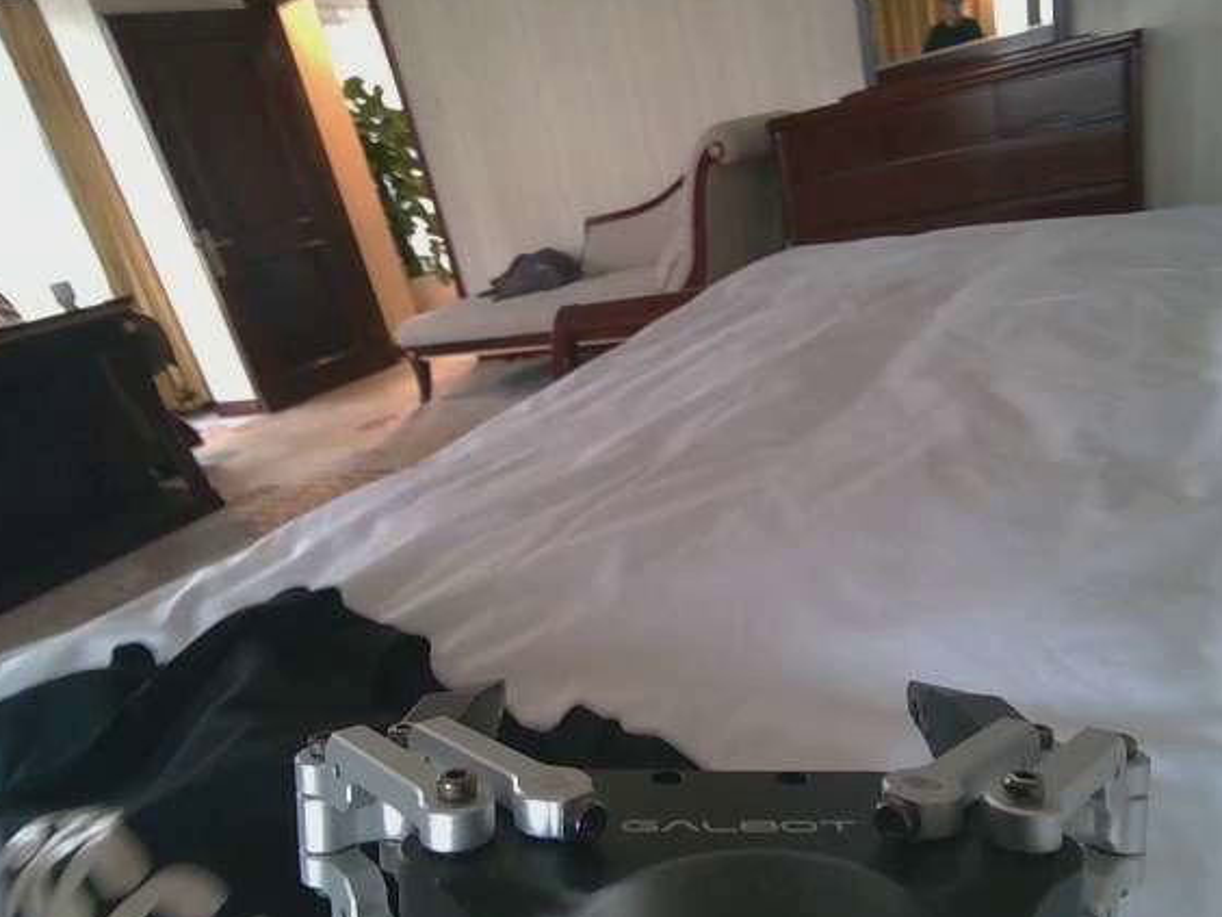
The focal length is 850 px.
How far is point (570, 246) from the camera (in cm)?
407.5
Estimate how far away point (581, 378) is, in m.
1.10
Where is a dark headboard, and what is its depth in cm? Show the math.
Pixel: (1028, 133)
Edge pixels: (780, 161), (1140, 120)
Size in pixels = √((1140 − 780)² + (161 − 120)²) = 362 px
Real size ≈ 110.3 cm
Depth = focal length × real size ÷ size in pixels = 850 × 110.3 ÷ 362 = 259.0 cm
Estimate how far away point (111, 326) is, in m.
2.88
